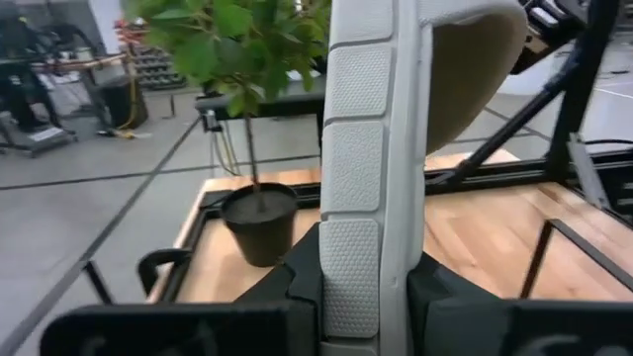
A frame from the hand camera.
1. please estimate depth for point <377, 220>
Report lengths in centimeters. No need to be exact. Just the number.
8
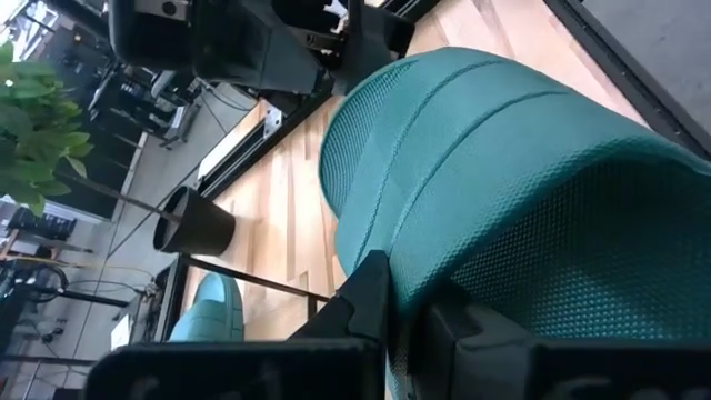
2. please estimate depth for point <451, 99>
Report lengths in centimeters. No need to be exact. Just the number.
10
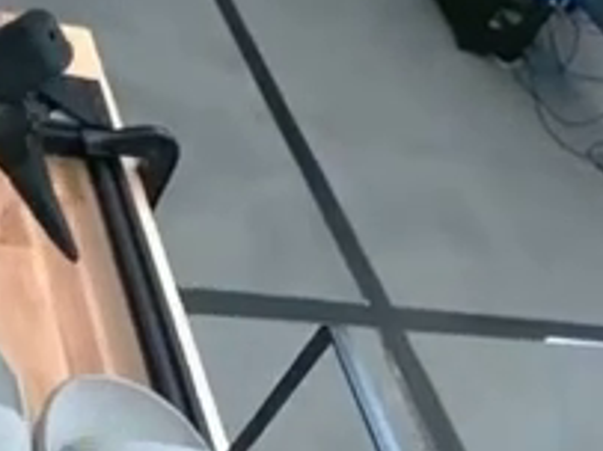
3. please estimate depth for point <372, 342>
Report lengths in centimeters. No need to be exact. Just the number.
218
